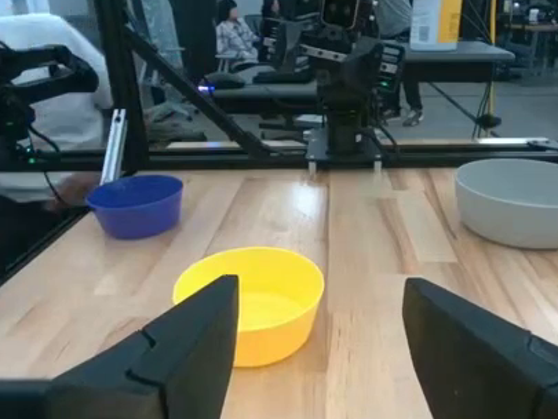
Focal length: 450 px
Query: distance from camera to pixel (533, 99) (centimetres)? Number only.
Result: 507.5
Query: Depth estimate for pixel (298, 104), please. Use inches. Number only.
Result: 43.8
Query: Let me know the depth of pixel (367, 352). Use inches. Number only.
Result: 13.6
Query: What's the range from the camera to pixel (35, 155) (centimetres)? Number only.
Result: 79.7
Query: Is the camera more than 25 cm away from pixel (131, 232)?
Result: Yep.
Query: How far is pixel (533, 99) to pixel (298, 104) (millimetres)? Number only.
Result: 5009
